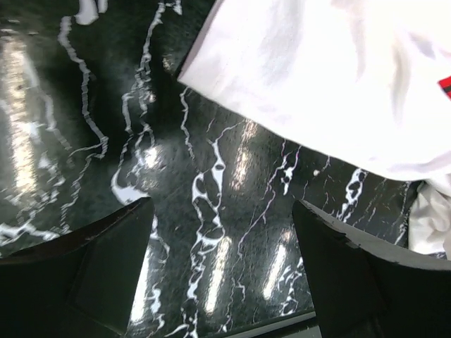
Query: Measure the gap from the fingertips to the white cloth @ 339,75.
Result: Approximately 13.8 cm.
